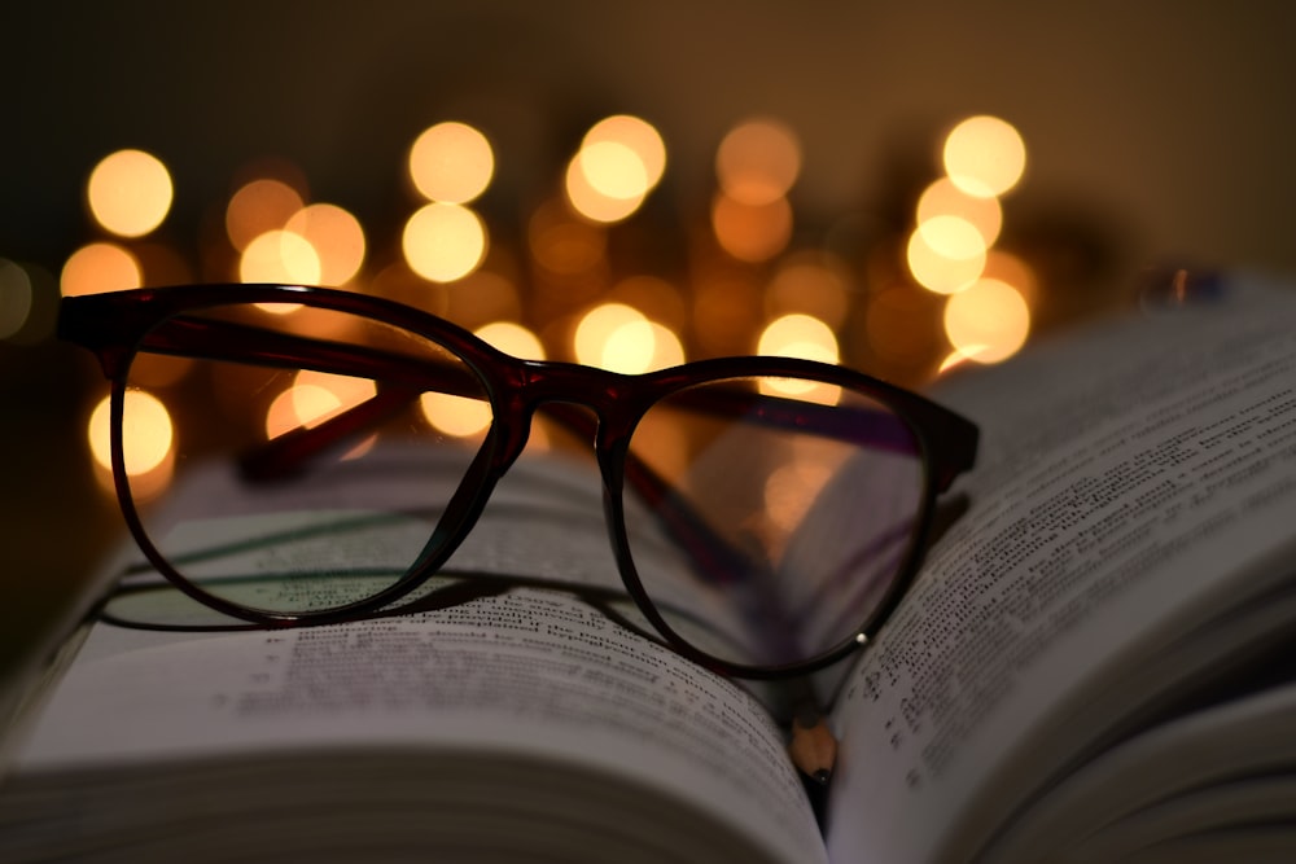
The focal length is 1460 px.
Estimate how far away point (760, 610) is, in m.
0.23
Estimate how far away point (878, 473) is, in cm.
23.3
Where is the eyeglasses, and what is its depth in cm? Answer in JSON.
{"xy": [442, 428], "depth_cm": 22.0}
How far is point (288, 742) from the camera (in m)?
0.16
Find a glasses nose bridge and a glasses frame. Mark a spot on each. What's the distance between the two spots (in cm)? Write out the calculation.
Glasses nose bridge: at (581, 395), depth: about 20.7 cm
Glasses frame: at (506, 433), depth: about 20.8 cm
Difference across the image: about 1.2 cm
Depth difference = 20.8 - 20.7 = 0.1 cm
Total distance = sqrt(difference across the image^2 + depth difference^2) = sqrt(1.2^2 + 0.1^2) = 1.2 cm
